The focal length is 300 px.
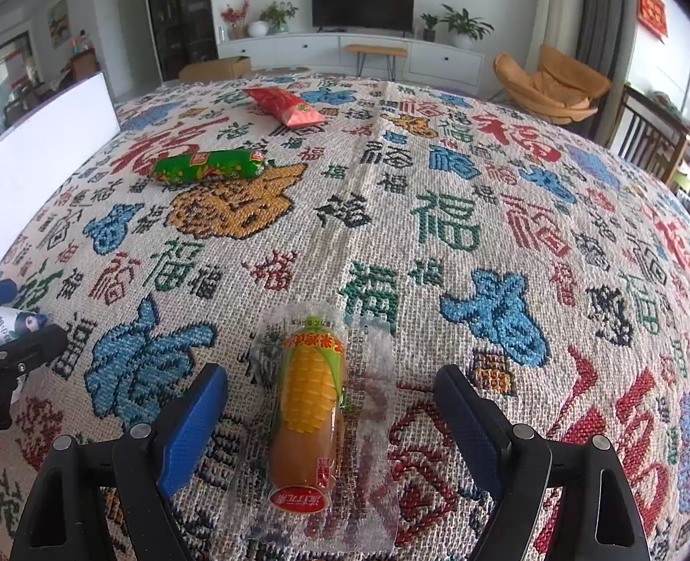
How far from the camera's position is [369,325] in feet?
0.432

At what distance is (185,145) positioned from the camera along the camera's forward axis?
248mm

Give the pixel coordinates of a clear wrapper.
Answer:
[312, 404]

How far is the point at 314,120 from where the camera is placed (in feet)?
0.826

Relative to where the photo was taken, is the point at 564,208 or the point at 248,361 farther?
the point at 564,208

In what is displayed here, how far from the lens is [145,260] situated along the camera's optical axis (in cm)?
15.4

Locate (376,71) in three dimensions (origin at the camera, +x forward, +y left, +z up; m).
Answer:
(2.078, -0.282, 1.721)

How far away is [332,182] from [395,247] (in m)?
0.074

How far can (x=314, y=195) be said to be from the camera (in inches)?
7.56

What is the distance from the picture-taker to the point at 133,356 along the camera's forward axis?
0.116 metres

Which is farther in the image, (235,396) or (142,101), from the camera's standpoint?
(142,101)

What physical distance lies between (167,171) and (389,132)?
0.634 ft

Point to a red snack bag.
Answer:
[285, 104]

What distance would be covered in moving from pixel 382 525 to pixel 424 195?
18.9 cm

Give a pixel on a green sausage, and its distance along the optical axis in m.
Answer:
[208, 165], 0.188 m

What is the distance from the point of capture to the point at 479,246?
0.166m

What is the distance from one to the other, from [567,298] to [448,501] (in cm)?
13.2

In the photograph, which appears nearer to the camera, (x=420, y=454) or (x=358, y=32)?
(x=420, y=454)

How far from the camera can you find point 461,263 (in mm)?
156

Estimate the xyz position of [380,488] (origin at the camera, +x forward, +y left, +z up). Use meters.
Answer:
(0.088, -0.013, -0.073)

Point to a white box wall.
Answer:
(32,148)
